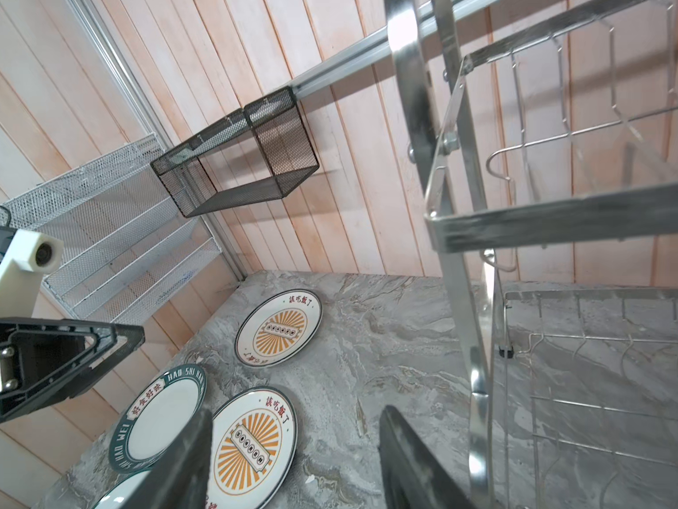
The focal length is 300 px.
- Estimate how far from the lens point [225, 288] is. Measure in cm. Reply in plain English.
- Point [225, 288] is at a depth of 87.7 centimeters.
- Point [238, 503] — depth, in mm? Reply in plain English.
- Point [238, 503] sits 356 millimeters from the camera.
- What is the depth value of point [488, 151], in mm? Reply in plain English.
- The range from the camera to point [488, 151] is 442 millimeters.
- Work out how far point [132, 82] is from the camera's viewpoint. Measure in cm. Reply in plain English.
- The depth of point [132, 82] is 64.1 centimeters.
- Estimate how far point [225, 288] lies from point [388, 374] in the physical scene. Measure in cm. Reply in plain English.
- The distance of point [388, 374] from point [225, 288] is about 60.8 centimeters.
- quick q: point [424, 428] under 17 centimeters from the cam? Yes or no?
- No
